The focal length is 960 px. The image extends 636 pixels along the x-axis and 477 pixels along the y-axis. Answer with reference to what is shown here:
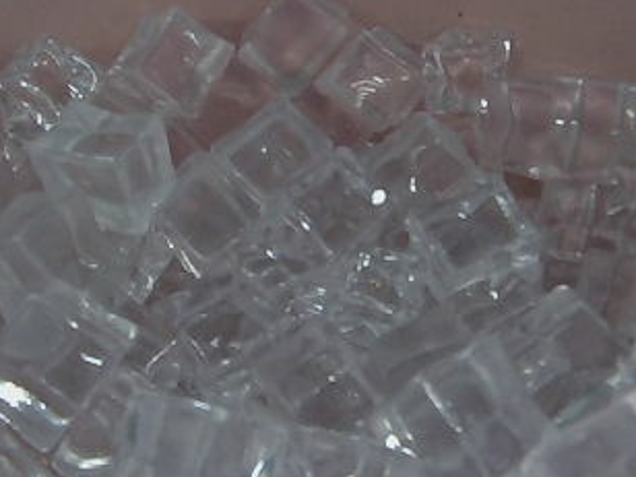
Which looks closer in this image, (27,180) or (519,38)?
(27,180)

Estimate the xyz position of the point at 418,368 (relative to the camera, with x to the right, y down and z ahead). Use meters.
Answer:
(0.021, 0.027, 0.202)

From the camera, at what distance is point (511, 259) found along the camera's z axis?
20.8 centimetres

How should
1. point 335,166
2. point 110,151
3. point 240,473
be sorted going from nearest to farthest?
1. point 240,473
2. point 110,151
3. point 335,166

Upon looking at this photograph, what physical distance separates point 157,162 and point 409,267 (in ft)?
0.199

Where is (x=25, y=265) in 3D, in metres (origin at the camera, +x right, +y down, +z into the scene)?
(-0.058, 0.005, 0.190)

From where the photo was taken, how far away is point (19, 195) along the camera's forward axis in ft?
0.679

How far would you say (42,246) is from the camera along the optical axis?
19.5cm

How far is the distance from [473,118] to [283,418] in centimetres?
8.7

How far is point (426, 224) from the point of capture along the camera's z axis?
21.7 centimetres

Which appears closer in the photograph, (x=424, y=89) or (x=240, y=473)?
(x=240, y=473)

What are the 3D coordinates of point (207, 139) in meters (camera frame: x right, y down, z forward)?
(-0.028, -0.025, 0.241)

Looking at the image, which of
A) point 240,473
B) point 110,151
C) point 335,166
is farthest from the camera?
point 335,166

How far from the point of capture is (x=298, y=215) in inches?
8.70

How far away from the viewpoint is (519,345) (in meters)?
0.184

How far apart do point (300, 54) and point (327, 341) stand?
79 millimetres

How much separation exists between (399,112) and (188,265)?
0.067 meters

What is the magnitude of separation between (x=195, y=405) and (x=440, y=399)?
44 millimetres

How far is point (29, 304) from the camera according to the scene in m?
0.175

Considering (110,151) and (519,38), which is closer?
(110,151)

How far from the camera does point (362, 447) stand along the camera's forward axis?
0.164 m

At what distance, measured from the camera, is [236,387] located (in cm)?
20.9

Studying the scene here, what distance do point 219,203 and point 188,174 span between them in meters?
0.010
